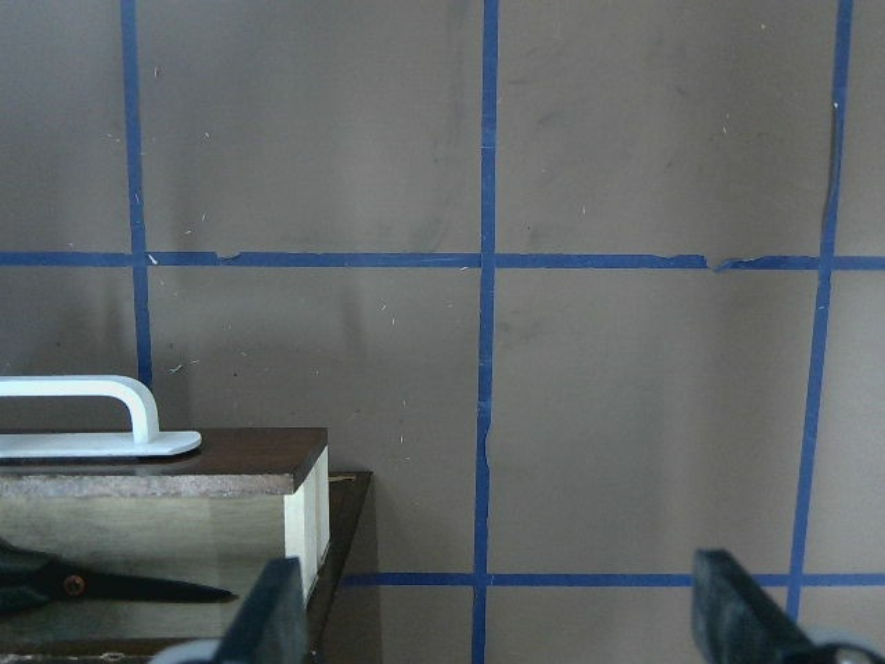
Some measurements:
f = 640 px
If I want the jaws centered on the scissors at (35, 577) vertically in the wrist view, how far up or down do I go? Answer in a sentence.
Shift 3.6 in down to line up.
can u tell if the scissors at (35, 577) is left or right of gripper
Answer in a sentence.
It's left for the scissors at (35, 577).
Could you estimate how far the scissors at (35, 577) is from the camera? Answer in a sentence.
The depth is 13.5 in.
